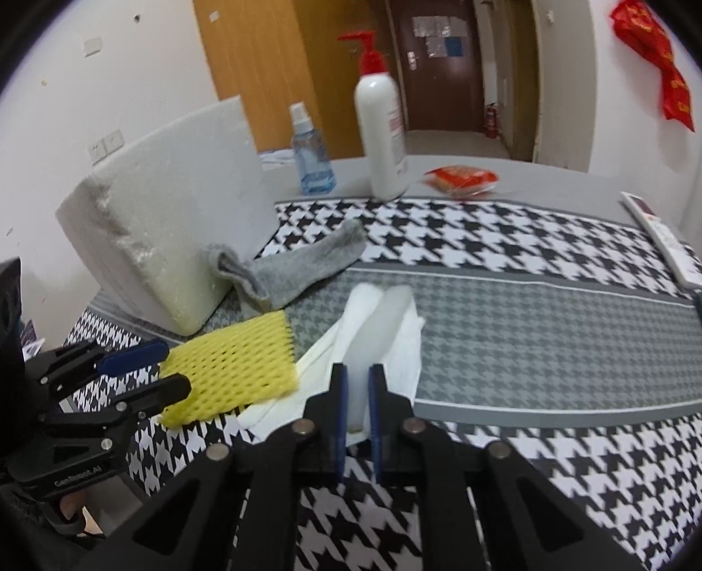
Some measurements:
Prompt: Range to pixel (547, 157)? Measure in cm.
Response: 131.6 cm

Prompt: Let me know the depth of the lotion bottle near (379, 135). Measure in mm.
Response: 258 mm

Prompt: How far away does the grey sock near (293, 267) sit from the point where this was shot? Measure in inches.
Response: 8.9 in

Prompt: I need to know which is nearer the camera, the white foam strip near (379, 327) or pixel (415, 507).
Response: pixel (415, 507)

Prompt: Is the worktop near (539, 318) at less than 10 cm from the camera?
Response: no

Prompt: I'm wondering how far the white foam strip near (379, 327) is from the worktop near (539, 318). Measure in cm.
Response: 11.5 cm

